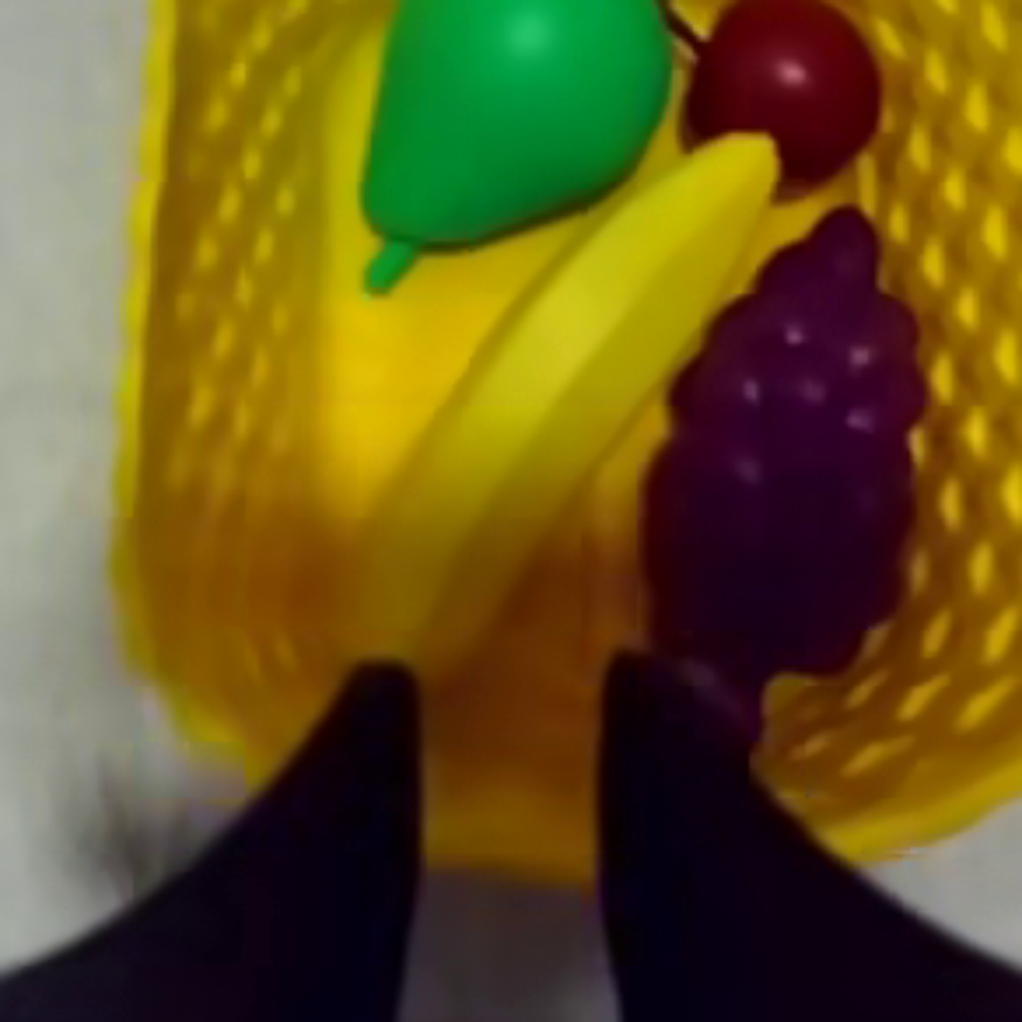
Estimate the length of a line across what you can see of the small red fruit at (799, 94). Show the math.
Real size ~ 4.3 cm
Edge pixels: (706, 43), (871, 135)
Size in the image = sqrt((871 - 706)**2 + (135 - 43)**2) = 189 px
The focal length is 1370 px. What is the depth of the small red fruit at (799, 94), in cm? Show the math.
Depth = focal length * real size / size in the image = 1370 * 4.3 / 189 = 31.2 cm
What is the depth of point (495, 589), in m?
0.290
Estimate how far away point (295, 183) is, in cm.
29.8
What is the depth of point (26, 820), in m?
0.284
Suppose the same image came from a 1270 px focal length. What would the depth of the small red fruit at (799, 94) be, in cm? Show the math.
Depth = focal length * real size / size in the image = 1270 * 4.3 / 189 = 28.9 cm
